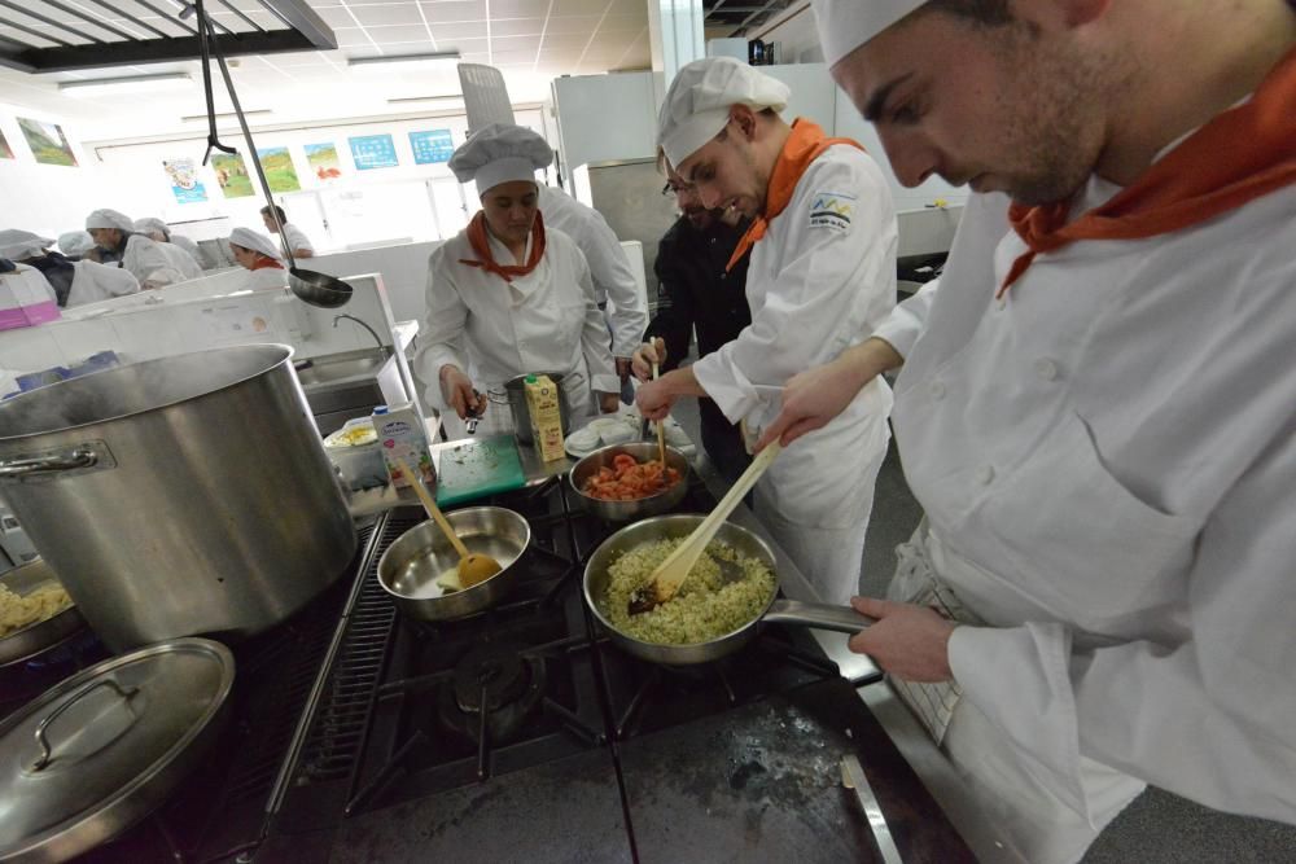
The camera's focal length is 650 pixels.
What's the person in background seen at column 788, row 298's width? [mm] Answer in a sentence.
The real-world width of the person in background seen at column 788, row 298 is close to 574 mm.
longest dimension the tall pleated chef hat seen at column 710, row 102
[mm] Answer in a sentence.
The estimate for the length of the tall pleated chef hat seen at column 710, row 102 is 249 mm.
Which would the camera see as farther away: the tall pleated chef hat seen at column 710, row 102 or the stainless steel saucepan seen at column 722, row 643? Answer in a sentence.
Of the tall pleated chef hat seen at column 710, row 102 and the stainless steel saucepan seen at column 722, row 643, the more remote from the camera is the tall pleated chef hat.
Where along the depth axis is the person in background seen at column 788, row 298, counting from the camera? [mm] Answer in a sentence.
The z-distance from the camera to the person in background seen at column 788, row 298 is 1292 mm.
